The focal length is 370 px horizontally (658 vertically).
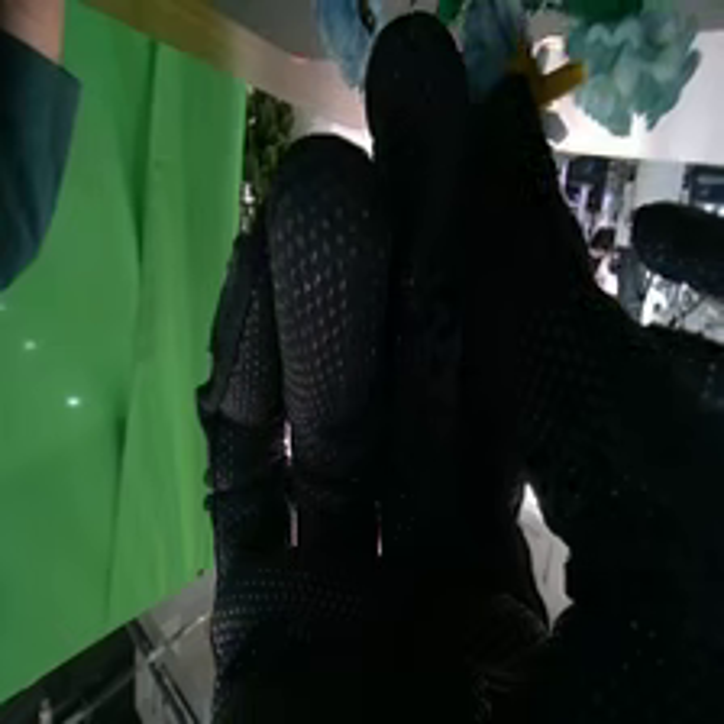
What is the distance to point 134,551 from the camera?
129.8cm

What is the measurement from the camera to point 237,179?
1.453m

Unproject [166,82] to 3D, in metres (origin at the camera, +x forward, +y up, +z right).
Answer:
(1.206, 0.520, -0.663)

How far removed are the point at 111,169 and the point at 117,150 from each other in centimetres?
4.0

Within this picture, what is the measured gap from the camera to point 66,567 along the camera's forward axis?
3.760 ft

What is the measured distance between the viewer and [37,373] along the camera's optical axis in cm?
102.9

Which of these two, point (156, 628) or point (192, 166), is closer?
point (192, 166)

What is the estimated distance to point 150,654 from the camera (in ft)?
7.771

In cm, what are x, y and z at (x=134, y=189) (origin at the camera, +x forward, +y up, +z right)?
(116.8, 31.0, -74.6)

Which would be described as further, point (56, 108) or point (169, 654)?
point (169, 654)

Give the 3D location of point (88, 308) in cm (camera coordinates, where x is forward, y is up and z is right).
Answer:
(110.9, 8.8, -84.8)

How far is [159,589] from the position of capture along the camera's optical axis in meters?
1.384

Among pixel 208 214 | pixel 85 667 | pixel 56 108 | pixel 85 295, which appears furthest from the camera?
pixel 85 667

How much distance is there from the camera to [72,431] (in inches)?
43.90

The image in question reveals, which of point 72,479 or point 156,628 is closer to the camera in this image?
point 72,479

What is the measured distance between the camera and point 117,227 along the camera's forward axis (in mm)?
1146

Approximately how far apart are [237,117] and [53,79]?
830 mm

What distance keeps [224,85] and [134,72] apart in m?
0.315

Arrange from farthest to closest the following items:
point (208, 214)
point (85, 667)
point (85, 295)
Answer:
1. point (85, 667)
2. point (208, 214)
3. point (85, 295)

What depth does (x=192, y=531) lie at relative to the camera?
4.785ft

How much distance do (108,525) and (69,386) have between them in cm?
30.0

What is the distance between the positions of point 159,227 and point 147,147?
0.491 ft

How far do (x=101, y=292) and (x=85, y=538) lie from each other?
0.456 meters
